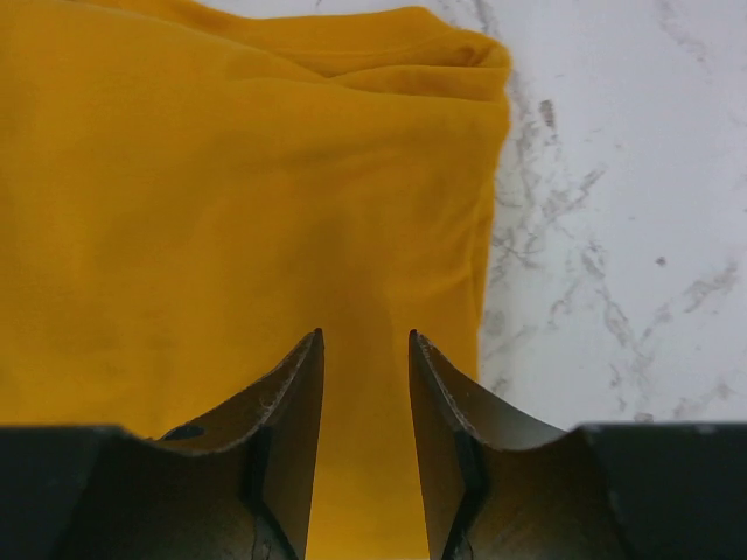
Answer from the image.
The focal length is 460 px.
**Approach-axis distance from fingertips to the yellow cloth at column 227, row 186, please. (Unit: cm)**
5.1

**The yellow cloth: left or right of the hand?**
left

